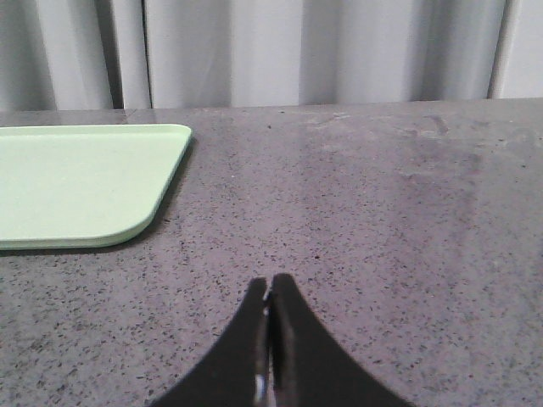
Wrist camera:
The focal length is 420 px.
(1) does the spot at pixel 344,69 sit further than 19 inches away from the lens
Solution: yes
(2) Camera-to-spot at pixel 104,148 range? Say it as you would aloud.
Solution: nineteen inches
(3) I need the depth offset of the spot at pixel 367,26 relative to the spot at pixel 407,349, please. Say it as you would aloud.
Solution: sixteen inches
(4) Depth of the spot at pixel 278,42 from the viewer? Say it as you would aloud.
Solution: twenty-four inches
(5) How far away does the spot at pixel 257,253 sit from the point where this was shot? Say it as you would aloud.
Solution: eleven inches
(6) What is the depth value of the spot at pixel 495,150? Say it as you would aloud.
Solution: eighteen inches
(7) How long would a straight line from the spot at pixel 278,42 to the spot at pixel 104,148 be? Say it as you would aloud.
Solution: twelve inches
